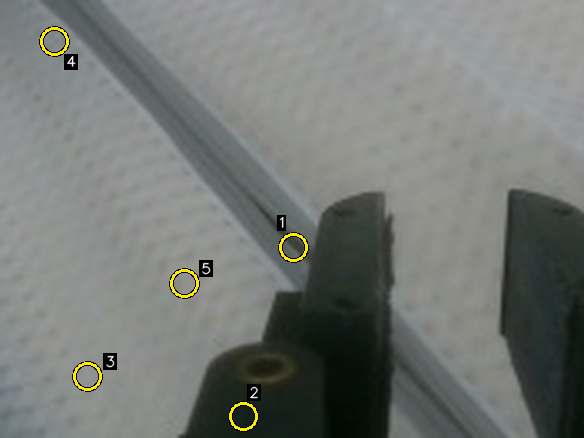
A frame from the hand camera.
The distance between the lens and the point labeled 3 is 0.196 meters.
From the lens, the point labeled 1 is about 0.188 meters away.
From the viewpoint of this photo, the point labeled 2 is 0.064 meters away.
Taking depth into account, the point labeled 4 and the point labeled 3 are 0.105 meters apart.
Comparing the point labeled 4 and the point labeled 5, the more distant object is the point labeled 4.
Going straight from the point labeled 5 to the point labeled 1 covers 0.030 meters.
